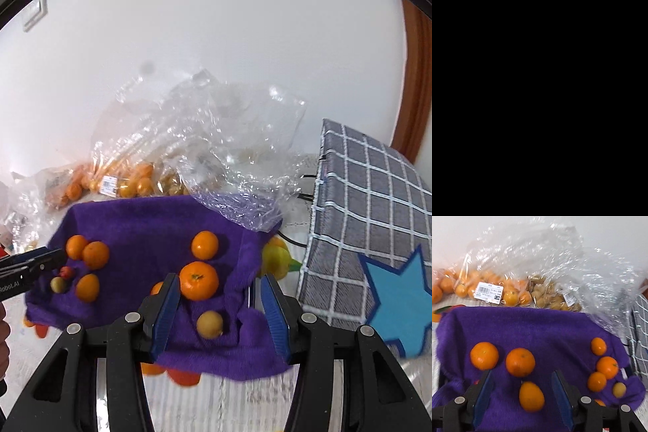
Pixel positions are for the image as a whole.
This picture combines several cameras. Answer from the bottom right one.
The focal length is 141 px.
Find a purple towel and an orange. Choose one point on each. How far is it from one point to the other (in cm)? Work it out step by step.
Purple towel: at (525, 325), depth ≈ 25.4 cm
Orange: at (520, 362), depth ≈ 18.9 cm
Difference across the image ≈ 5.6 cm
Depth difference = 25.4 − 18.9 = 6.5 cm
Straight-line distance = √(difference across the image² + depth difference²) = √(5.6² + 6.5²) = 8.6 cm
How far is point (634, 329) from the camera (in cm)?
28.7
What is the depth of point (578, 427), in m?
0.061
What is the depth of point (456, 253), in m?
0.279
